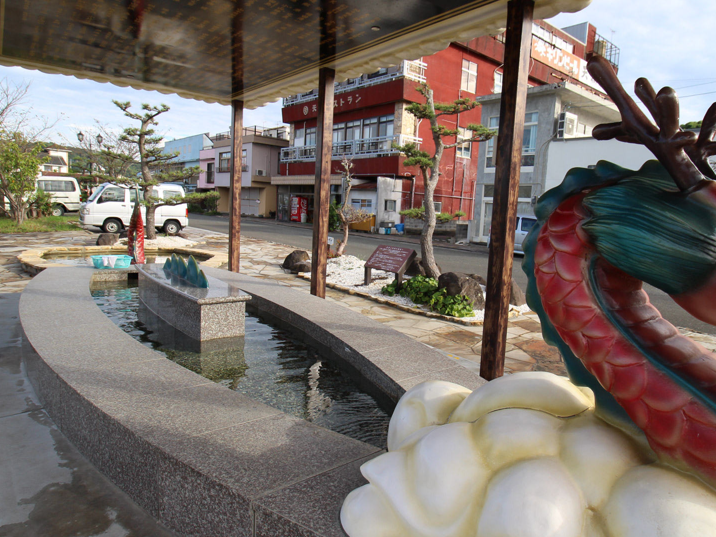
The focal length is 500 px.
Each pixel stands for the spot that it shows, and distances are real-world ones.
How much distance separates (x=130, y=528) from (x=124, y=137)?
17684mm

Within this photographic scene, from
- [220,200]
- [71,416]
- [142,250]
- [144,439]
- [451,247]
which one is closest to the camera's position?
[144,439]

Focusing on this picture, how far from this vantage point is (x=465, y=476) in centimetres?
153

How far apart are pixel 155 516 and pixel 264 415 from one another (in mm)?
708

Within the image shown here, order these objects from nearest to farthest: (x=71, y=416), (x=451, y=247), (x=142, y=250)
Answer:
(x=71, y=416) → (x=142, y=250) → (x=451, y=247)

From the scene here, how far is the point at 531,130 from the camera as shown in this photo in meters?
20.3

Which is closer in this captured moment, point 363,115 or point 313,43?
point 313,43

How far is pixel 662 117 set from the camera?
133 centimetres

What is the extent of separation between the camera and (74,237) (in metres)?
16.8

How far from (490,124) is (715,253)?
22.0m

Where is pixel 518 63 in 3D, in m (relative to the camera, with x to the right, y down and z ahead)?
(1.26, -1.59, 3.77)

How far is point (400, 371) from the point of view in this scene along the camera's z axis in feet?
12.7

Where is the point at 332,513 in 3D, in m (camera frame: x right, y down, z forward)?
(-0.09, 0.91, 1.86)

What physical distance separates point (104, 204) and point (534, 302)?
1999 cm

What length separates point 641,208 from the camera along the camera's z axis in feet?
4.59

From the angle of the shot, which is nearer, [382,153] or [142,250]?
[142,250]

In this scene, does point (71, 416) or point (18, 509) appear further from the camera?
point (71, 416)

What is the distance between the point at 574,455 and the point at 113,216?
2035cm

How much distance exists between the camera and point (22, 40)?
643cm

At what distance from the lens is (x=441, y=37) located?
16.9ft

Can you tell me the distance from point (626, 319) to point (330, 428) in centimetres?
246

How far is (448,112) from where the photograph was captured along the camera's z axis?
9801 millimetres

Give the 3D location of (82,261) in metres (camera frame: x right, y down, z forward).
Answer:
(-6.29, -0.17, 11.99)
